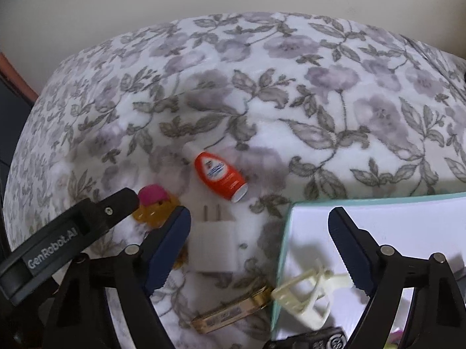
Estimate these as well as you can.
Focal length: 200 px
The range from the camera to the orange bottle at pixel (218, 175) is 175 millimetres.
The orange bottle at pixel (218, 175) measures 27 millimetres across.
